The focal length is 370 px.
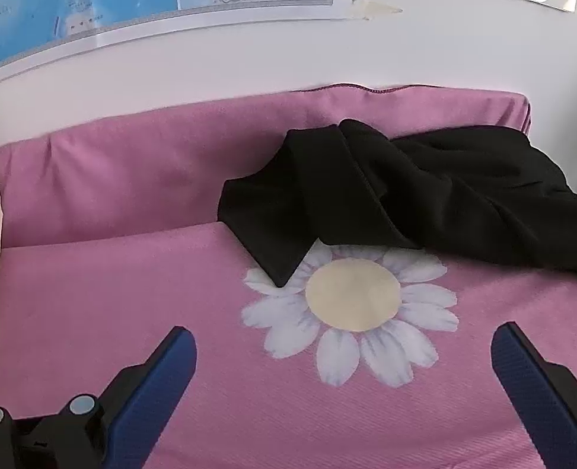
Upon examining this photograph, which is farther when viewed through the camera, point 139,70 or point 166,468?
point 139,70

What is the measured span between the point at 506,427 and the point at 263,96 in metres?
0.33

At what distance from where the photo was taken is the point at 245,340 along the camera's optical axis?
22.1 cm

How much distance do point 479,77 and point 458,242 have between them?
226 millimetres

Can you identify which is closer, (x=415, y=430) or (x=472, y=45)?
(x=415, y=430)

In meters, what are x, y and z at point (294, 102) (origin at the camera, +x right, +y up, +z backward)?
(0.003, 0.124, -0.329)

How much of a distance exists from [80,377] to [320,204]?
205 millimetres

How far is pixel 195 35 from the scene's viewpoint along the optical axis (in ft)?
0.95

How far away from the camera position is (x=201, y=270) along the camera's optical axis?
0.27 meters

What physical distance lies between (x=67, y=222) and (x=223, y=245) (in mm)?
206

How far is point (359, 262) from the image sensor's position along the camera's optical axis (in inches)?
10.31

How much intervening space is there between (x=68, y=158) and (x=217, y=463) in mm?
322

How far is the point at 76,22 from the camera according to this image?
0.26m

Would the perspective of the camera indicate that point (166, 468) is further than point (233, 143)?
No

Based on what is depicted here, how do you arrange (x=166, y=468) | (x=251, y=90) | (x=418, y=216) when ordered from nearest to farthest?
1. (x=166, y=468)
2. (x=418, y=216)
3. (x=251, y=90)

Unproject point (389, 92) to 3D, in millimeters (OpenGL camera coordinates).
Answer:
(96, 138, -327)

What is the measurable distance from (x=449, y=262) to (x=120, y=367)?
0.24 metres

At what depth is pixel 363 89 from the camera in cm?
32.6

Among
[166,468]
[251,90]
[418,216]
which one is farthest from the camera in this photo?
[251,90]

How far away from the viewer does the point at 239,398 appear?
19.2 centimetres

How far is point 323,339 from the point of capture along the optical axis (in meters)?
0.22

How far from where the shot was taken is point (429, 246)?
0.813ft

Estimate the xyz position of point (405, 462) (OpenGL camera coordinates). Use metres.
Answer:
(0.056, -0.119, -0.156)
